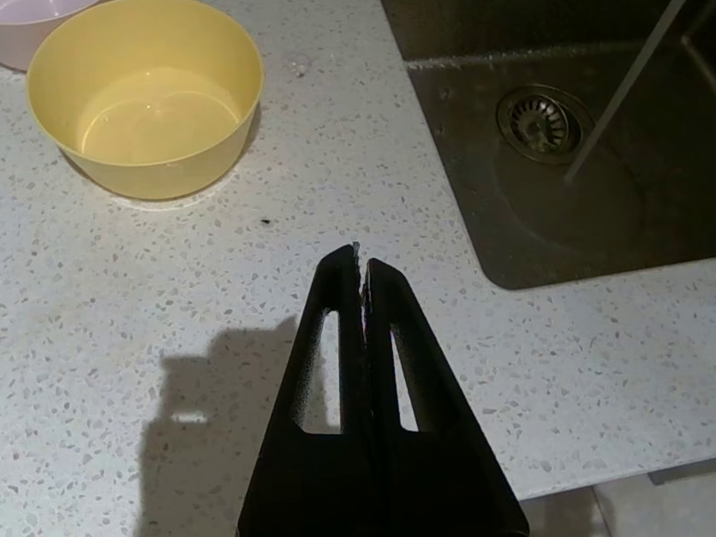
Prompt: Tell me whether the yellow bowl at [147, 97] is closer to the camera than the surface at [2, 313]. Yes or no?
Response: No

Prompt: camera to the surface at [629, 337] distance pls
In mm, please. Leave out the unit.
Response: 304

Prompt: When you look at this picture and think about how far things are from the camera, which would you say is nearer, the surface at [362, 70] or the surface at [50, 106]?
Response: surface at [50, 106]

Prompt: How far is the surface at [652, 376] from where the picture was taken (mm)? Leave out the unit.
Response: 295

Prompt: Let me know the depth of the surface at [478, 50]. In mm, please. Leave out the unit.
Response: 707

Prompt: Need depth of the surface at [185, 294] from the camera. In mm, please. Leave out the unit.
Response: 279

